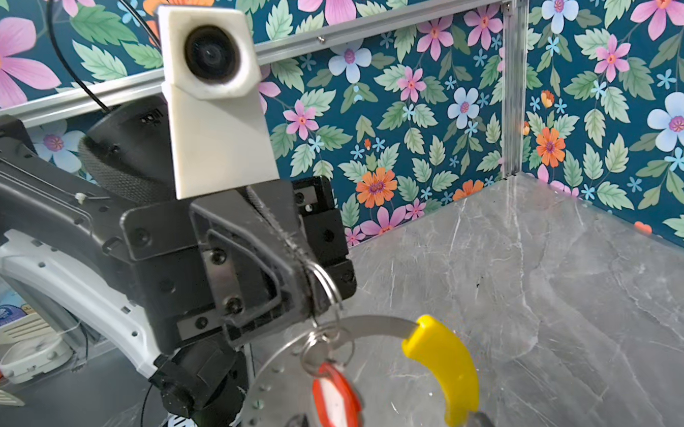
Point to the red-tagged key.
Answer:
(336, 410)

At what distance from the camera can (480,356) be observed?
457 mm

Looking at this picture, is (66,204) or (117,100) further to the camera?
(117,100)

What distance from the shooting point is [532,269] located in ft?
1.837

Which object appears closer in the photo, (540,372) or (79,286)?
(79,286)

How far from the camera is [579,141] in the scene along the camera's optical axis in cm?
67.0

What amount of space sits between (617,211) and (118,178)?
2.609 ft

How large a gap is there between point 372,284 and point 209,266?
1.678 ft

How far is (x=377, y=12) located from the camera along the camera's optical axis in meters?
0.665

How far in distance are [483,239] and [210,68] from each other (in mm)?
617

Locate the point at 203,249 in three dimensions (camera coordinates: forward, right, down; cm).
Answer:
(15.6, -5.8, 1.5)

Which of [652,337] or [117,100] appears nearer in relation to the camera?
[652,337]

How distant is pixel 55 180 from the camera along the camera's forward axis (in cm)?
32.1

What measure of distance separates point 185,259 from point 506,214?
0.692 meters

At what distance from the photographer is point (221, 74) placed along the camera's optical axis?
0.160 metres

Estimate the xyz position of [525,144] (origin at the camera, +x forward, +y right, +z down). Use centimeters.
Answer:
(82.5, 46.7, -16.3)

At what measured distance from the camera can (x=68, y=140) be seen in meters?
0.614

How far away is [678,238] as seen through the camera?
52.8 cm
